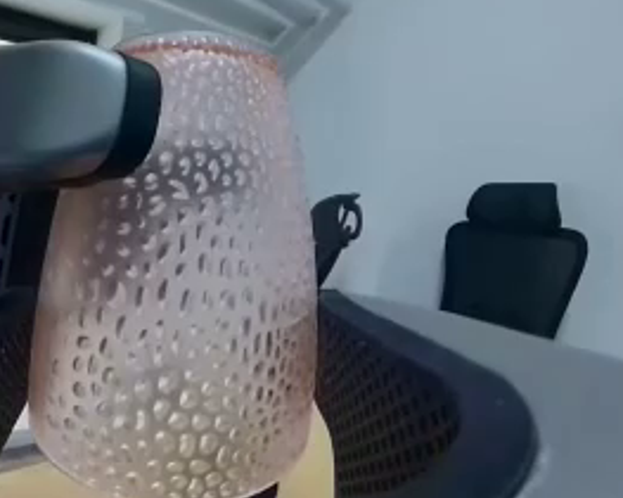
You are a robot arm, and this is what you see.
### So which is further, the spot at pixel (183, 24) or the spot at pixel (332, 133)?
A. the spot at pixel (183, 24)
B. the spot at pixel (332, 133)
B.

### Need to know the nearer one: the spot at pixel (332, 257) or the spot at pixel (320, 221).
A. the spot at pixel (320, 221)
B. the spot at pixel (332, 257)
A.

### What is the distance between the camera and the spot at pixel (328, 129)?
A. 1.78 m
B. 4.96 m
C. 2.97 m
A.

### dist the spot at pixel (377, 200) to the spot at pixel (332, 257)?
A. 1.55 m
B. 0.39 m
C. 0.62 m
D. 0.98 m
B.

